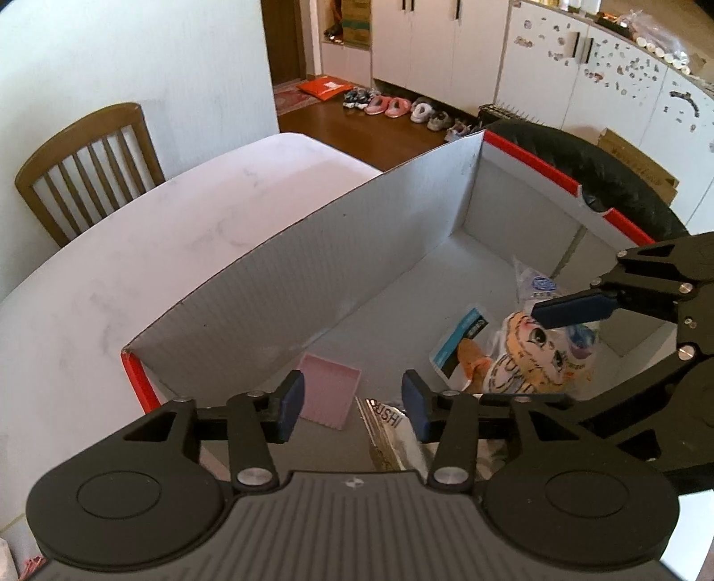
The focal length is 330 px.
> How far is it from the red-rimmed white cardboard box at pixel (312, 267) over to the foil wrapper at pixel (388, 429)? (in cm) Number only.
9.9
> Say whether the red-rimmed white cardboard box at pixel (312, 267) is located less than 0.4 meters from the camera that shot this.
yes
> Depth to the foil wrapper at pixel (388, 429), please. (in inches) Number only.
6.0
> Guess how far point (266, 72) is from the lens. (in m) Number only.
0.933
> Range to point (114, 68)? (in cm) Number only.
58.1
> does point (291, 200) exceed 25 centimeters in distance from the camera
yes
